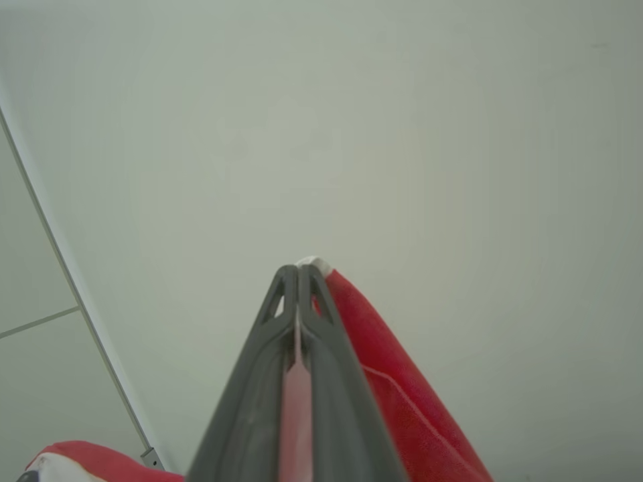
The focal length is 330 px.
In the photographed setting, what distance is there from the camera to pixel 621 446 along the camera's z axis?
0.451 meters

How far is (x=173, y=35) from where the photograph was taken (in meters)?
0.517

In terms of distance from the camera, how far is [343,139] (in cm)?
47.5

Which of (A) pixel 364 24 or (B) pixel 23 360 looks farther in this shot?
(B) pixel 23 360

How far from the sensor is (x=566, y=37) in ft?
1.292

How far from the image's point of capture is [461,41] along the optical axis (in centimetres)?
43.2

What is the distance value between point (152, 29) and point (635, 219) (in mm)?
754

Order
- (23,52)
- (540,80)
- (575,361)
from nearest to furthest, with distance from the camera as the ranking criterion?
(540,80), (575,361), (23,52)

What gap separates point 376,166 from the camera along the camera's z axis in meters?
0.484

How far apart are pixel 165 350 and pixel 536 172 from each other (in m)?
0.735

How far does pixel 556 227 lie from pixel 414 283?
20.5 cm

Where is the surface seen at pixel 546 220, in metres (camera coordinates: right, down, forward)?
(0.301, -0.027, 0.447)

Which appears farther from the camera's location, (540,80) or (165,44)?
(165,44)

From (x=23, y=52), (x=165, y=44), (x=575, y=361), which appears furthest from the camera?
(x=23, y=52)

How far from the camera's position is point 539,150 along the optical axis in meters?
0.433

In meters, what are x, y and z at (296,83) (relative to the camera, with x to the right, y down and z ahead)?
(-0.037, -0.230, 0.476)

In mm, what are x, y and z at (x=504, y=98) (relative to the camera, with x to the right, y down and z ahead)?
(240, -188, 434)

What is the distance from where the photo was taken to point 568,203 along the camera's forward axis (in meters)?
0.433

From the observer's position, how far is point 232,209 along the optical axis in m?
0.549

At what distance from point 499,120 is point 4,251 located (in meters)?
0.920

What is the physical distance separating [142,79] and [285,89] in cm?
27.0

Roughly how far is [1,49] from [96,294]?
0.551 meters

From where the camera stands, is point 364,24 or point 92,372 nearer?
point 364,24
